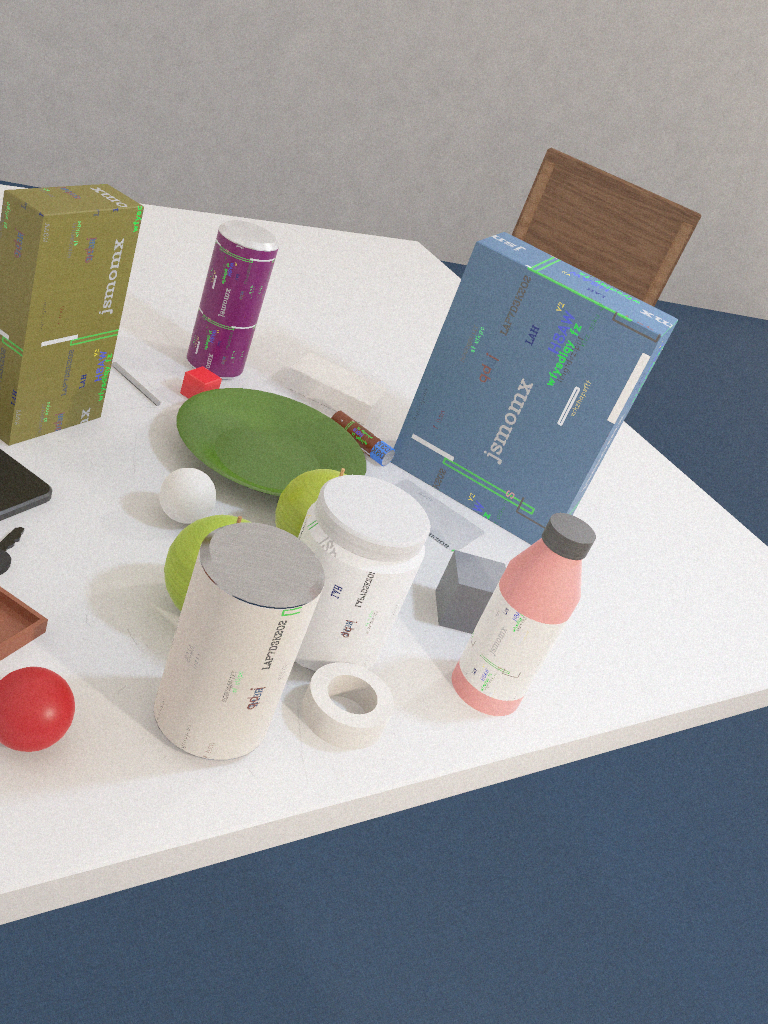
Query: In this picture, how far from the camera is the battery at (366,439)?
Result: 86.5 cm
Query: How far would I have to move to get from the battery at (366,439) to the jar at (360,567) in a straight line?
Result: 30.6 cm
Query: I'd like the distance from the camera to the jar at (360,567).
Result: 57.4 cm
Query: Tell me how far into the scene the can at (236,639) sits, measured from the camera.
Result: 48.9 cm
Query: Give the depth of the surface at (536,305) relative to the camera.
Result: 76.4 cm
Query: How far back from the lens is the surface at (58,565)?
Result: 62.7 cm
